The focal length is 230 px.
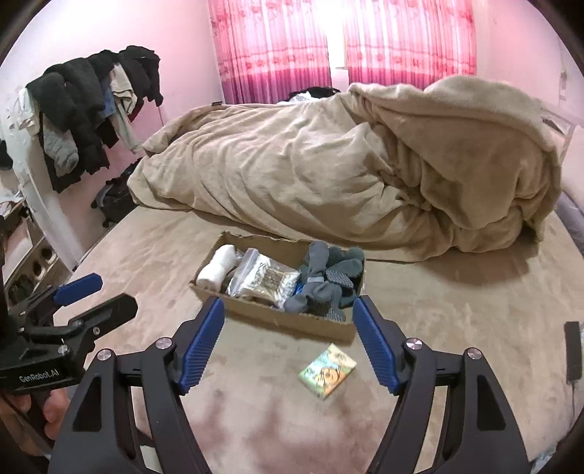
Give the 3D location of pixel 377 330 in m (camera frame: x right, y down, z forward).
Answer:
(0.038, 0.039, 0.086)

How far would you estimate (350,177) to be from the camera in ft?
1.167

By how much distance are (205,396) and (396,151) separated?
0.514 meters

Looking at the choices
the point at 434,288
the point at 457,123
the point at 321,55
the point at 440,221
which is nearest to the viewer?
the point at 457,123

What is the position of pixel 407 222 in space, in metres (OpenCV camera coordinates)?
(0.227, -0.032, 0.386)

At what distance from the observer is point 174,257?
46.3 cm

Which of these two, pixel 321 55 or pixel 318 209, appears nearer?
pixel 318 209

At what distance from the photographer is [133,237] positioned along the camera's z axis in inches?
21.08

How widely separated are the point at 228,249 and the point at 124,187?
138.4 cm

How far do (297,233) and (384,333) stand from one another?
1.211 ft

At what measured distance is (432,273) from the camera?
0.370 metres

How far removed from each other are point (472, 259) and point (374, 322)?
47.0 centimetres

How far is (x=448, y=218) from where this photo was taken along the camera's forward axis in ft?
1.188

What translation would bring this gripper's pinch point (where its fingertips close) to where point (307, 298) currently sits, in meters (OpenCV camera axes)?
(0.023, 0.039, 0.150)

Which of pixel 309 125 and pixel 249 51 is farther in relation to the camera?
pixel 249 51

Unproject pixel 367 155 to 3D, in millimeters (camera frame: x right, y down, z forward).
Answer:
(132, -141, 345)

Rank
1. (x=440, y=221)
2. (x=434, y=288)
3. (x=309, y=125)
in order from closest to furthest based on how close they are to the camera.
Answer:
(x=434, y=288) < (x=440, y=221) < (x=309, y=125)

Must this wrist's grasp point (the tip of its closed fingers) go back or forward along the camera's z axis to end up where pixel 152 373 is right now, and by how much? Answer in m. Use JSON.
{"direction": "back", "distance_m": 0.072}

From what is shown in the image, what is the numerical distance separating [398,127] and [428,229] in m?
0.209

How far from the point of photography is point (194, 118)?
67.2 cm

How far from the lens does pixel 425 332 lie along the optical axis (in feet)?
0.934

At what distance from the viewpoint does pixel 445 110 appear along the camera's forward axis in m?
0.204

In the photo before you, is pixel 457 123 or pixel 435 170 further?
pixel 435 170

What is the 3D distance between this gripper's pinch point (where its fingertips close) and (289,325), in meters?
0.193

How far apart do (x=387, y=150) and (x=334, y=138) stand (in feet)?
0.347

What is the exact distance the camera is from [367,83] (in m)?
1.938

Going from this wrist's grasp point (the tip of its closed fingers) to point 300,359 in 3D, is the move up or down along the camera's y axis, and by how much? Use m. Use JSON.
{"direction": "down", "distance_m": 0.132}
